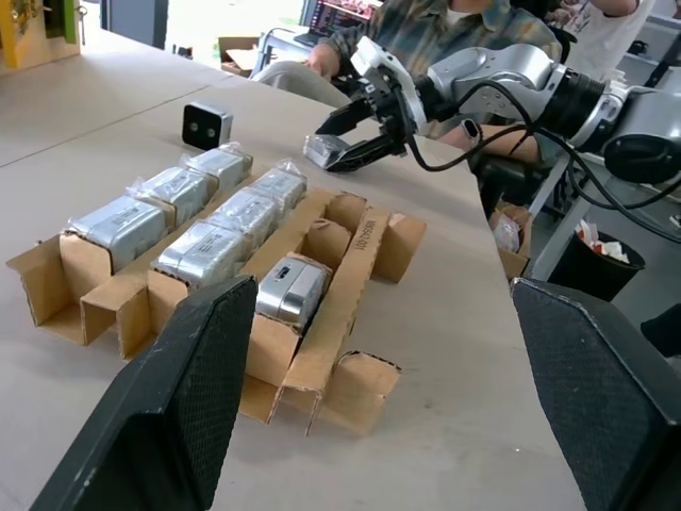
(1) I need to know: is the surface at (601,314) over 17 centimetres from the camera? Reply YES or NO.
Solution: NO.
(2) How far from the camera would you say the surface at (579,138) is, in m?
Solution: Depth: 0.388 metres.
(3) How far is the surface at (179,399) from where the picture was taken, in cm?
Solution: Depth: 6.0 centimetres.
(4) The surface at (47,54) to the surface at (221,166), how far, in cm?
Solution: 34.5 centimetres
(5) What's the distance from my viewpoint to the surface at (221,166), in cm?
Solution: Approximately 28.3 centimetres.
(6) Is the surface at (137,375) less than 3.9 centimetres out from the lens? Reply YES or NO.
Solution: NO.
